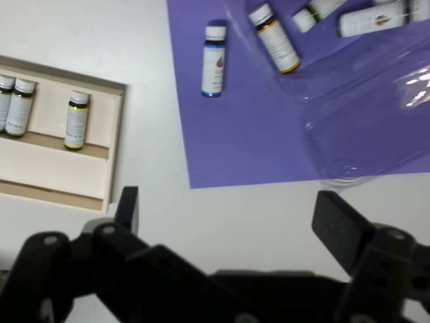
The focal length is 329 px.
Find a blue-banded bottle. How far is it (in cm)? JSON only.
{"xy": [213, 67], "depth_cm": 37.4}
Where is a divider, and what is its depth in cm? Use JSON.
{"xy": [49, 141], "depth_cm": 44.2}
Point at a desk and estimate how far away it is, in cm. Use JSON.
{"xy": [152, 108], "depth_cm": 42.5}
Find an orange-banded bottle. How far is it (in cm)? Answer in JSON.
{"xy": [278, 44], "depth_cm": 36.0}
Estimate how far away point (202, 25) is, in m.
0.375
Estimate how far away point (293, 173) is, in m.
0.455
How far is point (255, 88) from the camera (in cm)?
40.3
